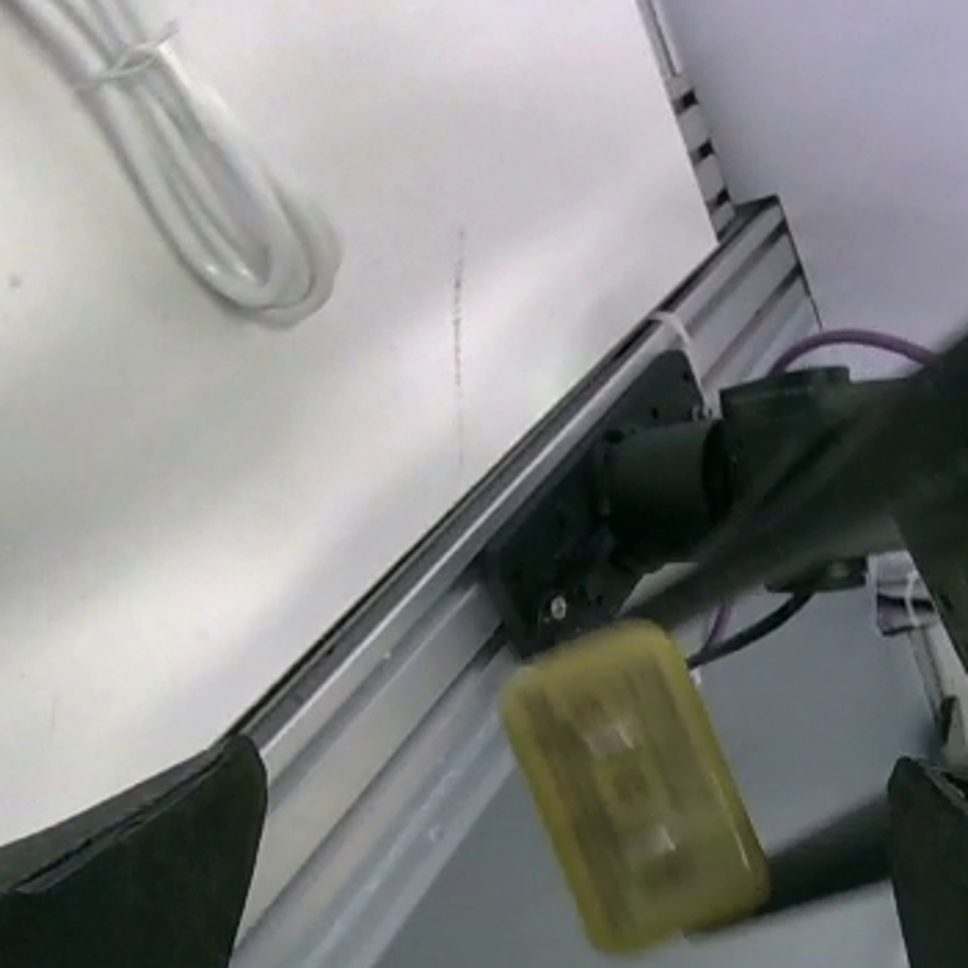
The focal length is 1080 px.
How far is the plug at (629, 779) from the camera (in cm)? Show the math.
True span: about 4.2 cm
Endpoints: (574, 640), (689, 929)
Span in the image = sqrt((689 - 574)^2 + (929 - 640)^2) = 311 px
Depth = focal length * true span / span in the image = 1080 * 4.2 / 311 = 14.6 cm
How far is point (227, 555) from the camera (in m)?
0.339
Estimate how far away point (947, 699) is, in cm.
91.1
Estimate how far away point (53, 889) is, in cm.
9.4
